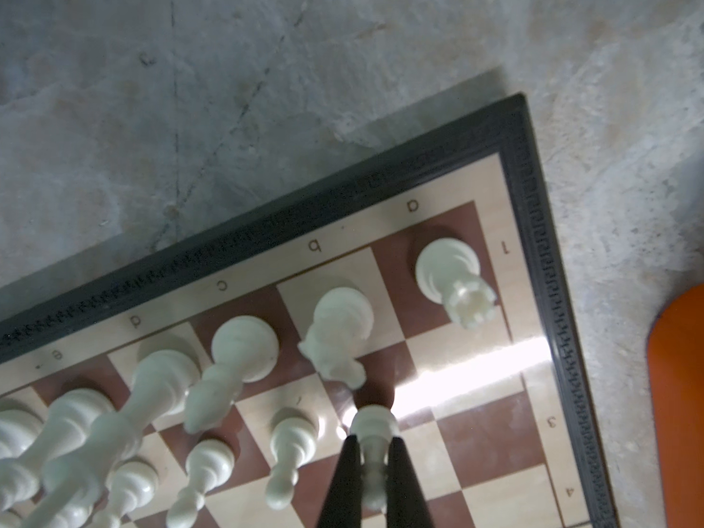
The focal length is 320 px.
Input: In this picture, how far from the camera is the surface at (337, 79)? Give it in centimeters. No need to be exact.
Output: 10 centimeters
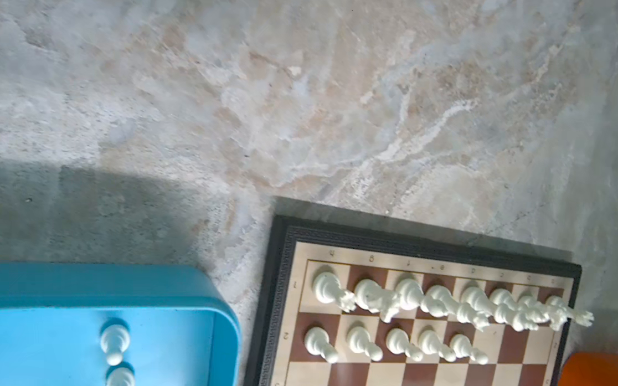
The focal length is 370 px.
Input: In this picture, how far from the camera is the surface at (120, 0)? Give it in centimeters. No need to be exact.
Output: 18 centimeters
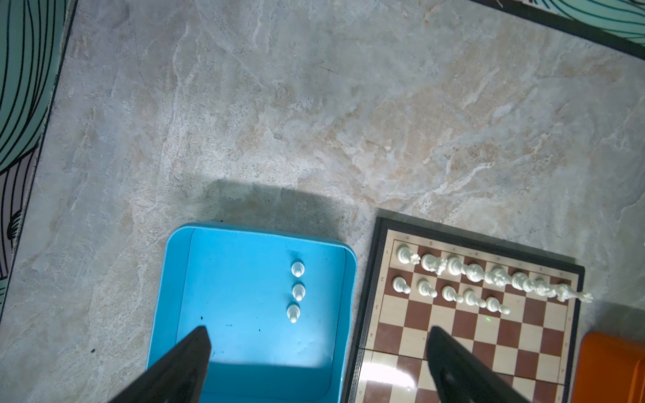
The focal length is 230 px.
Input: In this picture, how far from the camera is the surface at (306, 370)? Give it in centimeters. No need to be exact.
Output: 27 centimeters
